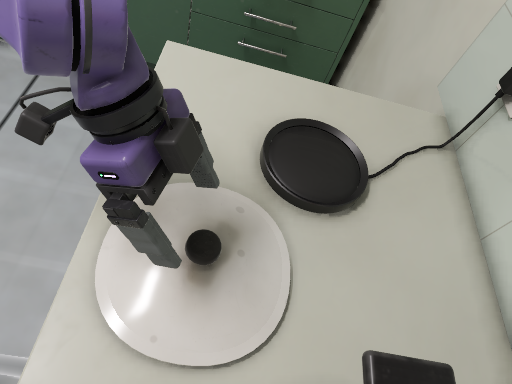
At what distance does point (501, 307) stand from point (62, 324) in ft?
1.941

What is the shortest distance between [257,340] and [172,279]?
4.78 inches

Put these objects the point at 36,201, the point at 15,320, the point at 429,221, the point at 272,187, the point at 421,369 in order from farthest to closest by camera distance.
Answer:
the point at 36,201, the point at 15,320, the point at 429,221, the point at 272,187, the point at 421,369

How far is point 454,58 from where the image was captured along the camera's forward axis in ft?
2.636

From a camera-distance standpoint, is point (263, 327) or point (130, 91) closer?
point (130, 91)

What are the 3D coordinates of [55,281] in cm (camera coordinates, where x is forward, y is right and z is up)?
(117.1, -64.1, -28.6)

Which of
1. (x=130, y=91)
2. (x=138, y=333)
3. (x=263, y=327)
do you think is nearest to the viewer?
(x=130, y=91)

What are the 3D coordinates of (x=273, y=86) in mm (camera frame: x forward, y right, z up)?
(705, 34, 203)

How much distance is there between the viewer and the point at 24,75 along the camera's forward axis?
5.267ft

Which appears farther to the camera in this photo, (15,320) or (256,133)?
(15,320)

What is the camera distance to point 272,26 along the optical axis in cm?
141.9

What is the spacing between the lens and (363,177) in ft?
1.969

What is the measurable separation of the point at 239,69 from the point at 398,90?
0.546m

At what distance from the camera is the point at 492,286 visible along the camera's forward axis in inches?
22.17

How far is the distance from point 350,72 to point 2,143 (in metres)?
1.390

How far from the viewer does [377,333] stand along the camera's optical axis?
1.565 ft

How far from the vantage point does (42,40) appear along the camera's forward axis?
20.5cm

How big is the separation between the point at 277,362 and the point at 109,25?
382 millimetres

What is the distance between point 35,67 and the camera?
0.219 metres

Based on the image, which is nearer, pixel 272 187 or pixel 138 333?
pixel 138 333

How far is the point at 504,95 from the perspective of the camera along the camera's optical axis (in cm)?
62.1

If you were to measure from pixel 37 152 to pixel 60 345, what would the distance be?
124.6 centimetres

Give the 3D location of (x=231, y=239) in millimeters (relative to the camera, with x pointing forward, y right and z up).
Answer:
(466, -31, -60)
